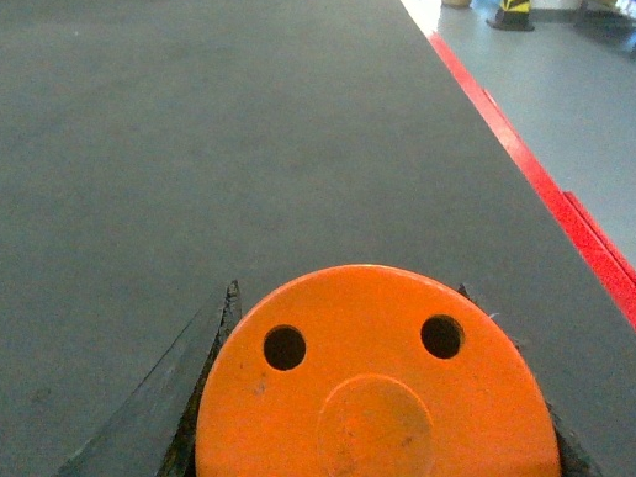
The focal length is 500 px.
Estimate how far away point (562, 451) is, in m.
0.064
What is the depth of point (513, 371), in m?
0.066
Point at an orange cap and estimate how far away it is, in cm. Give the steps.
Location: (374, 380)
Endpoints: (210, 371), (530, 371)
Size in the image = 530 - 210 = 320 px
Real size ≈ 4.3 cm
Depth = focal length × real size / size in the image = 500 × 4.3 / 320 = 6.7 cm
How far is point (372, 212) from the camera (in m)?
0.465
